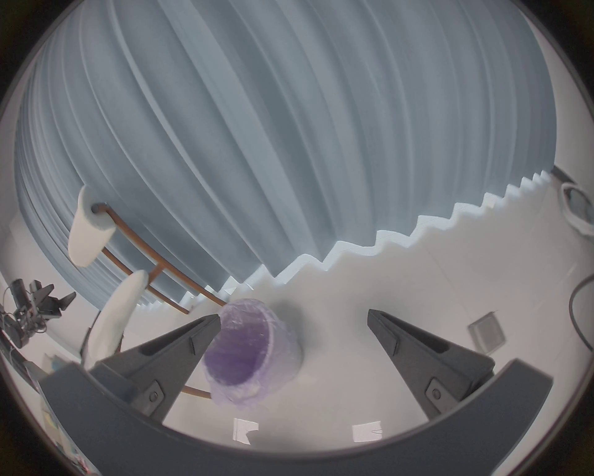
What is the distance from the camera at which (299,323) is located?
0.55m

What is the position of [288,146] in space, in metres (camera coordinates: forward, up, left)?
(0.417, 0.261, 0.023)

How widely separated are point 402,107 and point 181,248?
966 mm

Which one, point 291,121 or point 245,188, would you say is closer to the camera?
point 291,121

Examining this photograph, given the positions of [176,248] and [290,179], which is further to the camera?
[176,248]

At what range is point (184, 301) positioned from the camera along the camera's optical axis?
2.825ft

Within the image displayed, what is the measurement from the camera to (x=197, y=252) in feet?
2.30

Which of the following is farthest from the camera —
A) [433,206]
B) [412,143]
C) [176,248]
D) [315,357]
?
[176,248]

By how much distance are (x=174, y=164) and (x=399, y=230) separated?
88.5 cm

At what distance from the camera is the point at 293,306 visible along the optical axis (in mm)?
613

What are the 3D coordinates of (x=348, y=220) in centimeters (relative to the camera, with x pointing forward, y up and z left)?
(59.7, 7.1, -19.9)

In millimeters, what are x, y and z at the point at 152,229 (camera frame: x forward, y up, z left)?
(542, 42, 614)

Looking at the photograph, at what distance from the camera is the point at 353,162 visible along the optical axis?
412 mm

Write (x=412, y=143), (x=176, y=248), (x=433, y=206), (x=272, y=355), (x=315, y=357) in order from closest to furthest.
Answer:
(x=272, y=355) → (x=412, y=143) → (x=315, y=357) → (x=433, y=206) → (x=176, y=248)

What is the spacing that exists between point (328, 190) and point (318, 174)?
0.215ft

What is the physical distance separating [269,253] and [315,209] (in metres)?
0.26

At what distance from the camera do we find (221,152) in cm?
42.3

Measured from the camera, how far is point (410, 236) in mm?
598

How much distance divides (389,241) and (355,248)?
0.16 metres

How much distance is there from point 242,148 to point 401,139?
0.48m

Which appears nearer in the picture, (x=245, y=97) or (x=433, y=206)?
(x=245, y=97)

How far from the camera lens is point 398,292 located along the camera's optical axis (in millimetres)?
473

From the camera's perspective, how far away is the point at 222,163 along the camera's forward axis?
436 millimetres
